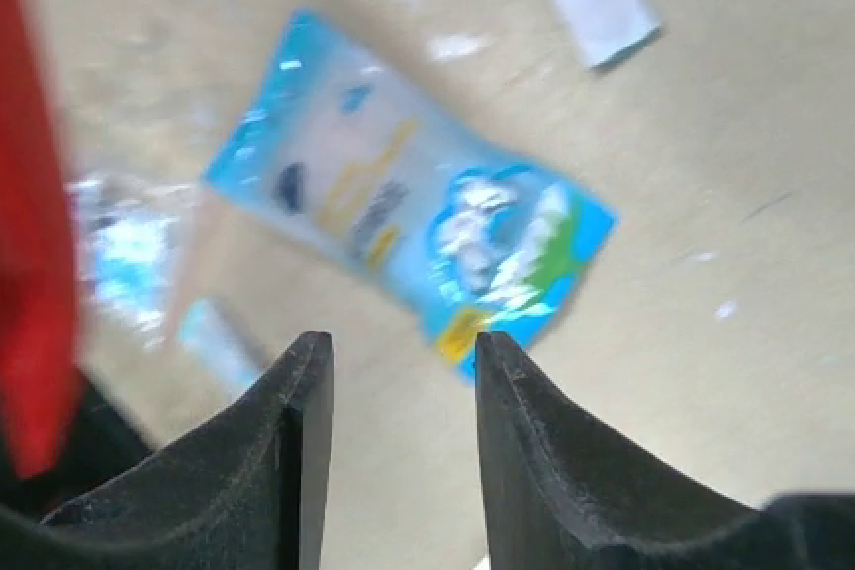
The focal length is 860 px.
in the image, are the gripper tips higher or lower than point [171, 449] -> The gripper tips are higher in the image.
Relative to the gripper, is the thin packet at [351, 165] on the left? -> Yes
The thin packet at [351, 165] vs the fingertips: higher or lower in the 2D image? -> The thin packet at [351, 165] is higher in the 2D image.
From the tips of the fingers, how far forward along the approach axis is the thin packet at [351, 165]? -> Around 18.3 centimetres to go.
